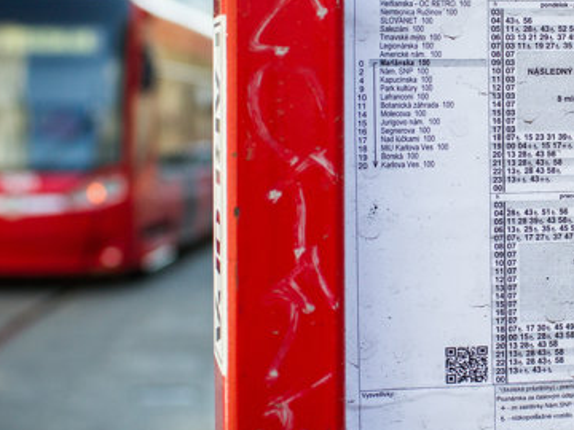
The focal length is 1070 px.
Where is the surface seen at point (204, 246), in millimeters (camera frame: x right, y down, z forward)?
(-1207, 458, 15867)

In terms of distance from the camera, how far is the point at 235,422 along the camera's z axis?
66.0 inches

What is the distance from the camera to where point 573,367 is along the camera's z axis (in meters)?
1.80

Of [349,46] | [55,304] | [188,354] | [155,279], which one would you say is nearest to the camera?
[349,46]

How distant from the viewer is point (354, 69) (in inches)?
68.3

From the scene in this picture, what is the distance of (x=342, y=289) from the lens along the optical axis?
168 centimetres

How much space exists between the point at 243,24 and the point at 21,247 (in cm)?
944

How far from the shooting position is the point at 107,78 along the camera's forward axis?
1096 centimetres

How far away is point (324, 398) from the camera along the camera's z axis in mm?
1679

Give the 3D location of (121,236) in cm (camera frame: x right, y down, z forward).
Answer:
(-167, 22, 1098)

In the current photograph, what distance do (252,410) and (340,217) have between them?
33cm

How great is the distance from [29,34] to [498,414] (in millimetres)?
9777

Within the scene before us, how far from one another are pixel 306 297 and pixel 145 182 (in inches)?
394

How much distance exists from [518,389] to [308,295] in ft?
1.38

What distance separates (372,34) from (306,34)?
0.16m

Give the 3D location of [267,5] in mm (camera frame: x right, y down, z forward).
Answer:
(-30, -318, 1621)

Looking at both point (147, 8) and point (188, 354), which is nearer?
point (188, 354)

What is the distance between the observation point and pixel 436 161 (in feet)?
5.77

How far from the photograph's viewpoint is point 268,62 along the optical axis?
5.35 feet

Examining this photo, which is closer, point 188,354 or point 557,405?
point 557,405

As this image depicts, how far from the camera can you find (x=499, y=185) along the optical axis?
1765mm

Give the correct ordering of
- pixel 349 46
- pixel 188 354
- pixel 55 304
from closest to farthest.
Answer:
pixel 349 46 < pixel 188 354 < pixel 55 304

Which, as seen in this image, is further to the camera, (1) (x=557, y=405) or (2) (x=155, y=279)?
(2) (x=155, y=279)
